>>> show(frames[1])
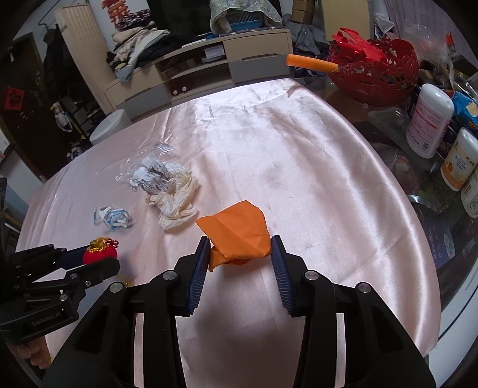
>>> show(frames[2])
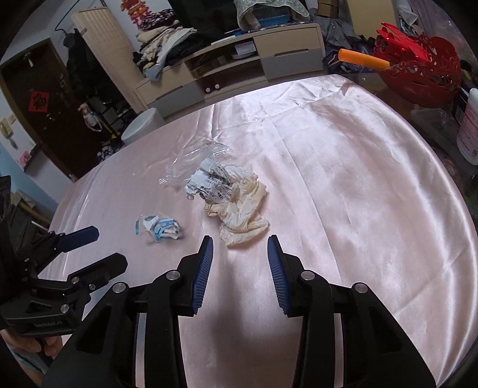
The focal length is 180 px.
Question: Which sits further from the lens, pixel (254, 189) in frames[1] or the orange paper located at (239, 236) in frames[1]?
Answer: Pixel (254, 189) in frames[1].

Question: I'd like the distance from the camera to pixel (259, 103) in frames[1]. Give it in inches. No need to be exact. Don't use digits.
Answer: Eleven inches.

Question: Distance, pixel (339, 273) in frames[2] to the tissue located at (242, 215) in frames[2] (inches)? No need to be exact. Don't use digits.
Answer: Four inches.

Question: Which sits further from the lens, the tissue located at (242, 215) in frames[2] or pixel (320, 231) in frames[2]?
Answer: The tissue located at (242, 215) in frames[2].

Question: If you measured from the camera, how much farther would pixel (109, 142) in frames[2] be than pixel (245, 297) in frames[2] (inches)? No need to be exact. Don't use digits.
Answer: Sixty-two inches.

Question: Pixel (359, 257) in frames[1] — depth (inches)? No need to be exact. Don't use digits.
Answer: Five inches.

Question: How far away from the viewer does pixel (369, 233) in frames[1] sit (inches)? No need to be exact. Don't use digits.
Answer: Five inches.

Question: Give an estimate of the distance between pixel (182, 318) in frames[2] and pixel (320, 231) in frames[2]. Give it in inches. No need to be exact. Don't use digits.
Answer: Six inches.

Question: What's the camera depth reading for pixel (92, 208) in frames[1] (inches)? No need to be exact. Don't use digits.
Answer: Nine inches.

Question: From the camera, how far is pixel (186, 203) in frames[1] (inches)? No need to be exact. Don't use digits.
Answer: Seven inches.

